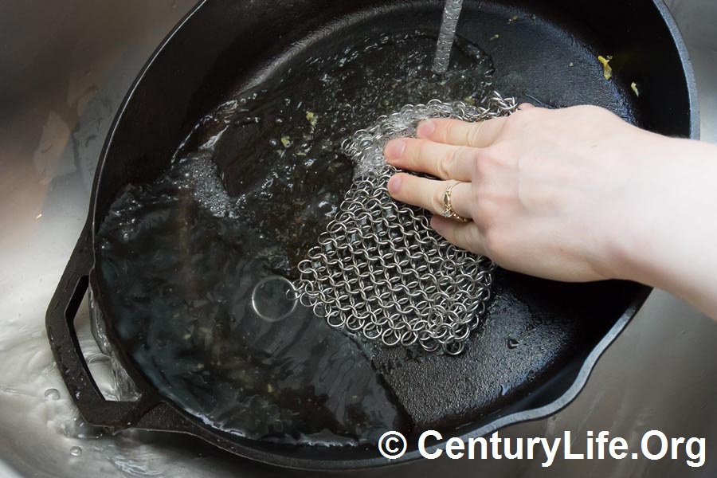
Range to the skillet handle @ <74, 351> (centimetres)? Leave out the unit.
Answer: 55.9
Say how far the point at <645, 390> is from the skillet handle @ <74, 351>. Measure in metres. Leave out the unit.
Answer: 0.400
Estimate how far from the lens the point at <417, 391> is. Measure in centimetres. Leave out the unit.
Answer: 58.4
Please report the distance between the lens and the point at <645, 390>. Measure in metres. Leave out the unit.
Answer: 0.638
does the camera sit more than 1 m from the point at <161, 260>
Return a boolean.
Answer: False
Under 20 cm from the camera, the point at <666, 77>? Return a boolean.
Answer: False
